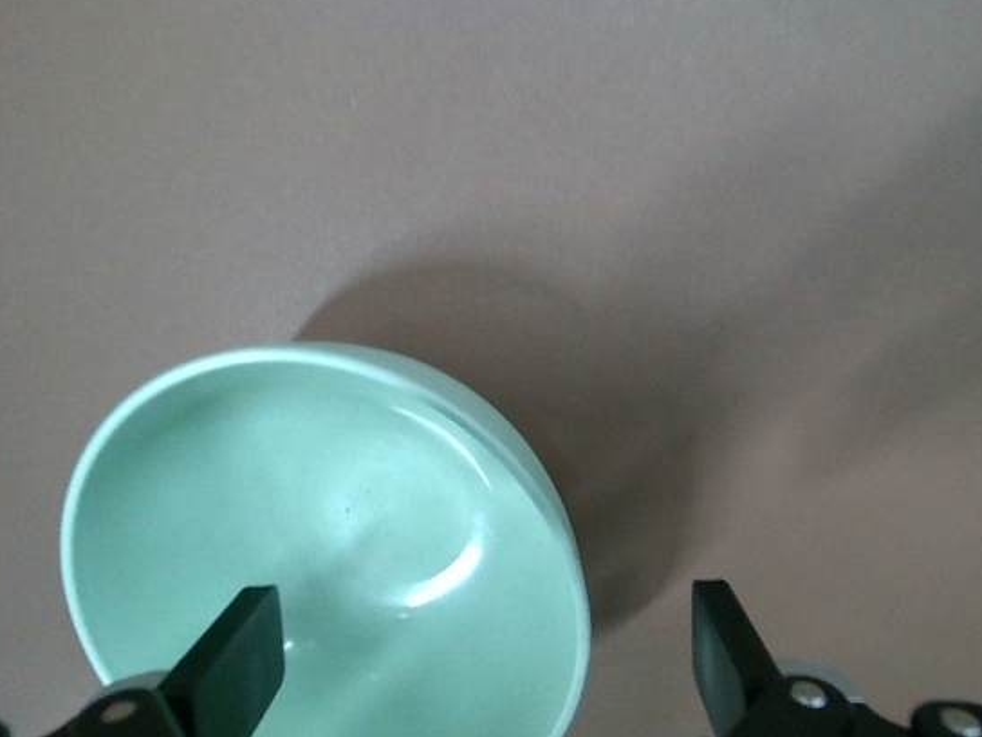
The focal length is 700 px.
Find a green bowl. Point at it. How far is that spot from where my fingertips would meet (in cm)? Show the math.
Where the fingertips would meet: at (491, 591), depth ≈ 16.4 cm
Green bowl: at (334, 474), depth ≈ 21.1 cm
Ahead = object depth − fingertip depth = 21.1 − 16.4 = 4.7 cm
Right of the fingertips ≈ -5.0 cm
Down from the fingertips ≈ -1.8 cm
Total distance = √(ahead² + right² + down²) = √(4.7² + (-5.0)² + (-1.8)²) = 7.1 cm
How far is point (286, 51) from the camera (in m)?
0.195
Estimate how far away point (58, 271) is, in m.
0.223
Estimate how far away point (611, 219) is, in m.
0.194
